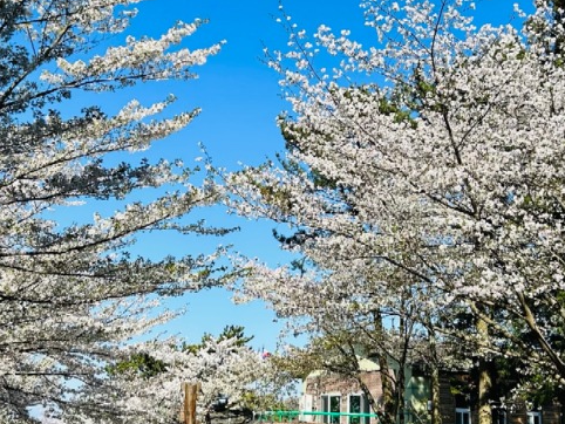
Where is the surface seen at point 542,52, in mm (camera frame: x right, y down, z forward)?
(4709, -2904, 13603)

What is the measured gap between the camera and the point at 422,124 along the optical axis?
12.8 metres

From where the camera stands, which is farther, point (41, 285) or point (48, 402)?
point (48, 402)

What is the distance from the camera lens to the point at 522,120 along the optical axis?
41.4 ft

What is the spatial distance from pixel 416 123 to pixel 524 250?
394 centimetres

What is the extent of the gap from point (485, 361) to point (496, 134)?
11.2m

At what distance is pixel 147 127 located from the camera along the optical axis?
26.1ft

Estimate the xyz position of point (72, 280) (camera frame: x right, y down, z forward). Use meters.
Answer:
(-2.55, 0.83, 9.14)

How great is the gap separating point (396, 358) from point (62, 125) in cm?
1740

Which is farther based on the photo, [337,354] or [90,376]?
[337,354]

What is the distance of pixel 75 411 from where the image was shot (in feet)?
48.3

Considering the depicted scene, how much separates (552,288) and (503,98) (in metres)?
3.24

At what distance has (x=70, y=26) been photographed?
259 inches

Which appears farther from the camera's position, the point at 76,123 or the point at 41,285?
the point at 41,285

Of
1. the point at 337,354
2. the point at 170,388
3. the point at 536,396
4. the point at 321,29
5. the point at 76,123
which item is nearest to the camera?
the point at 76,123

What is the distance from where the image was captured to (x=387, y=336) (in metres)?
23.1

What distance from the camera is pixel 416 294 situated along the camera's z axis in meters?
16.6

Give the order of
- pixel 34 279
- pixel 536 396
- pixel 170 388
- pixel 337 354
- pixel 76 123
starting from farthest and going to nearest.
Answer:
pixel 170 388, pixel 337 354, pixel 536 396, pixel 34 279, pixel 76 123

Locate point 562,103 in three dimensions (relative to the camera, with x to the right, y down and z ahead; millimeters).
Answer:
(4606, -1789, 12377)

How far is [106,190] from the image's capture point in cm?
781

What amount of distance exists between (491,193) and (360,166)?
2.43m

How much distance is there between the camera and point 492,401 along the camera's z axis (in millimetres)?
25532

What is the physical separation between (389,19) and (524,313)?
499 centimetres
